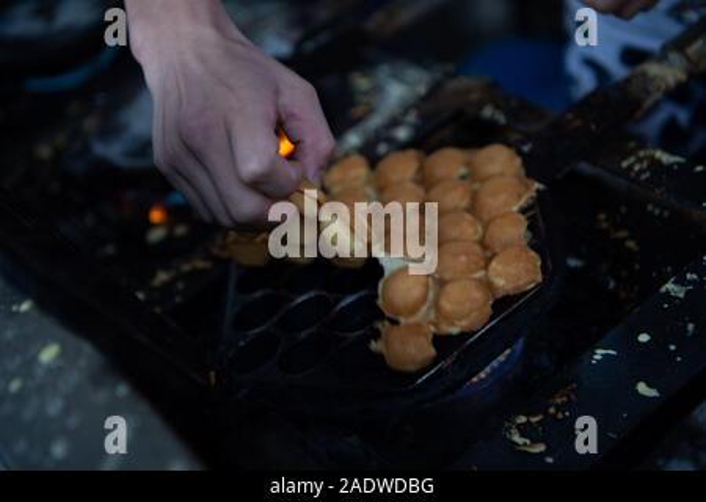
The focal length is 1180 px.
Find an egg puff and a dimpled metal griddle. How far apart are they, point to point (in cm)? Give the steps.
Egg puff: at (405, 347), depth ≈ 62.3 cm
Dimpled metal griddle: at (341, 325), depth ≈ 66.4 cm
Difference in the image plane ≈ 3.6 cm
Depth difference = 66.4 - 62.3 = 4.1 cm
Straight-line distance = √(difference in the image plane² + depth difference²) = √(3.6² + 4.1²) = 5.5 cm
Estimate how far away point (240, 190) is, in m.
0.572
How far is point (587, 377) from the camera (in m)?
0.595
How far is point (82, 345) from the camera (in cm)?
53.2
